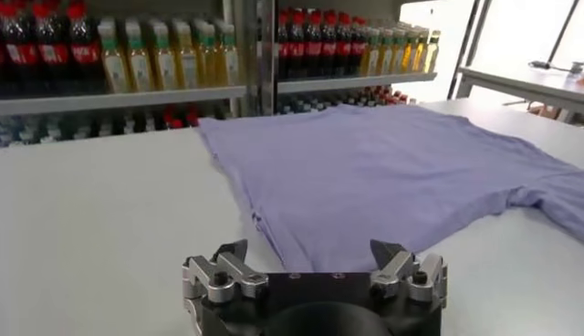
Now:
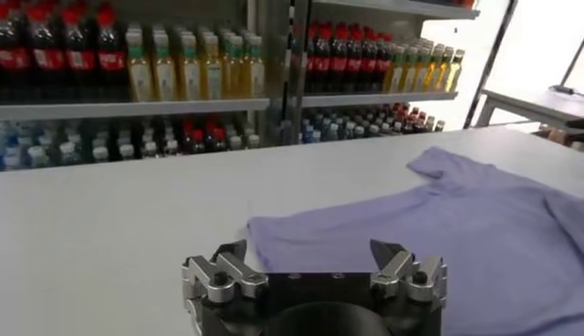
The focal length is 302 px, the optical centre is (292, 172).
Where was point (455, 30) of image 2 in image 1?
[431, 11]
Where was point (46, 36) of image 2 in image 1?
[18, 31]
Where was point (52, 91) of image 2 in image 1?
[28, 86]
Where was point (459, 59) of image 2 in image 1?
[436, 40]
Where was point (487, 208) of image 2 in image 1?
[435, 166]
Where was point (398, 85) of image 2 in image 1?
[375, 68]
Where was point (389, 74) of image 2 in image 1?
[365, 57]
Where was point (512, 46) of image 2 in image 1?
[495, 27]
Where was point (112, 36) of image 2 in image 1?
[84, 30]
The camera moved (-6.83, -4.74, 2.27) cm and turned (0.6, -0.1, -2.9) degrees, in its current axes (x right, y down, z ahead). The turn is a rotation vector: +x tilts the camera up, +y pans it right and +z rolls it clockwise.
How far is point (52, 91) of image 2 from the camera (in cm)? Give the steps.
In image 1: (28, 86)
Lens distortion: small
Corrected for the turn = (28, 86) rotated by (-0.6, 0.1, 2.9) degrees = (34, 76)
Shift in x = 34 - 52 = -18 px
Pixels from centre = 34 - 292 = -258 px
Depth = (focal length * move right - pixels from centre * move ahead) / shift = (302 * (-6.83) - (-258) * 2.27) / (-18) = (-2062.66 - (-585.66)) / (-18) = -1477 / (-18) = 82.1 cm
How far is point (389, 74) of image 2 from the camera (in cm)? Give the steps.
In image 1: (365, 57)
Lens distortion: small
Corrected for the turn = (365, 57) rotated by (-0.6, 0.1, 2.9) degrees = (371, 64)
Shift in x = 371 - 389 = -18 px
Pixels from centre = 371 - 292 = 79 px
Depth = (focal length * move right - pixels from centre * move ahead) / shift = (302 * (-6.83) - 79 * 2.27) / (-18) = (-2062.66 - 179.33) / (-18) = -2241.99 / (-18) = 124.6 cm
